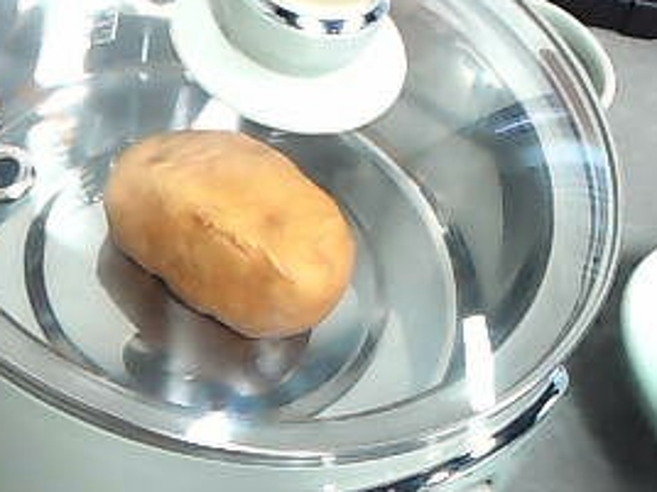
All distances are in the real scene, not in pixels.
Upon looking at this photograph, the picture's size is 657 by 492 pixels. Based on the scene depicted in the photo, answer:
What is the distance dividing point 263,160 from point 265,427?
128 mm

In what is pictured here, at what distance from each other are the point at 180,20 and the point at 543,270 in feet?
0.471

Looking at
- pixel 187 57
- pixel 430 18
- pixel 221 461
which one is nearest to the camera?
pixel 221 461

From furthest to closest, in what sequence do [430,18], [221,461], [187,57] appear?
[430,18] → [187,57] → [221,461]

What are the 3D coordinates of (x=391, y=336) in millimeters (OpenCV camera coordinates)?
(25, 36, 441)

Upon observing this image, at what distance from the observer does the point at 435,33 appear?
0.431 metres

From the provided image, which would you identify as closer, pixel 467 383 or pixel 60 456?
pixel 60 456

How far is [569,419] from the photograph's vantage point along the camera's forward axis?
1.583 ft

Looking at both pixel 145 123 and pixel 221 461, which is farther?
pixel 145 123

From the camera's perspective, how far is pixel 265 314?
37.9 centimetres

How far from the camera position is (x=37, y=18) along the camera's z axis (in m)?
0.393

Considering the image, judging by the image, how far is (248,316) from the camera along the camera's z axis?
38.3 centimetres

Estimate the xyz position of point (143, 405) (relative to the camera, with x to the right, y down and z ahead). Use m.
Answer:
(-0.046, 0.040, 0.285)

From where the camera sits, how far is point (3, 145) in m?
0.397

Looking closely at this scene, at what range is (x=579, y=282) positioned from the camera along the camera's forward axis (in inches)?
14.01

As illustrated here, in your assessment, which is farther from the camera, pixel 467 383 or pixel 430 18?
pixel 430 18

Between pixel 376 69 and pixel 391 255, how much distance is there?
0.149m

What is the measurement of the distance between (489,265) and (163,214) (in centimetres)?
13.0

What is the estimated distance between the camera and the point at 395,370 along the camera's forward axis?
0.430 meters

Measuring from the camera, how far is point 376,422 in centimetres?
30.5

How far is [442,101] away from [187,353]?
14.1 cm

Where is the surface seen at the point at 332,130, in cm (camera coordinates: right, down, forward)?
(0.1, -3.3, 31.5)

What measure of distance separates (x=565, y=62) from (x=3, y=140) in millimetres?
203
